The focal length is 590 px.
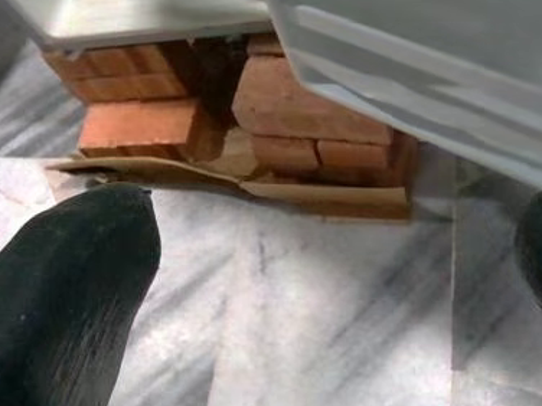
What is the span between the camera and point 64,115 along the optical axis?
1092mm

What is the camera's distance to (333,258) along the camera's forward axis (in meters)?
0.816

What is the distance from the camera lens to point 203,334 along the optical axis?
2.690ft

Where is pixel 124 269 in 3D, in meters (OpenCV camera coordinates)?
(-0.022, 0.010, 0.089)

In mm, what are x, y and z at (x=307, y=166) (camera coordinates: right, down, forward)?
(51, -51, 813)

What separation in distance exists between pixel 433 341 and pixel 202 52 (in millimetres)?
555

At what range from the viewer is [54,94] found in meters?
1.126

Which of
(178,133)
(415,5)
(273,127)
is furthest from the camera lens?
(178,133)

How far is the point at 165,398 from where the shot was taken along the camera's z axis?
2.615ft

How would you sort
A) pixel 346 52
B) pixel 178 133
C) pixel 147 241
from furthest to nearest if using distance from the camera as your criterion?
pixel 178 133 → pixel 346 52 → pixel 147 241

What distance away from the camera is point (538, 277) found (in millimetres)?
93

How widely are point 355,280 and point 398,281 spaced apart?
59mm

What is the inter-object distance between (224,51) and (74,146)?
1.047 feet

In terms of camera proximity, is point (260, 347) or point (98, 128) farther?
point (98, 128)

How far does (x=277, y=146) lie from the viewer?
795mm

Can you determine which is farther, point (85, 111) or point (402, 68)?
point (85, 111)

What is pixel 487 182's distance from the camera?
80.1 centimetres

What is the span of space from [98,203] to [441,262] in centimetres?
73.3

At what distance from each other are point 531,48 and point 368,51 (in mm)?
140

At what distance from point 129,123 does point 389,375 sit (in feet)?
1.819

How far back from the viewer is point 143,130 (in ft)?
3.052

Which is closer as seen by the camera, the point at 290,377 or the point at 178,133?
the point at 290,377

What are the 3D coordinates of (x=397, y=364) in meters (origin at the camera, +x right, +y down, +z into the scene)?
(0.158, 0.203, 0.728)
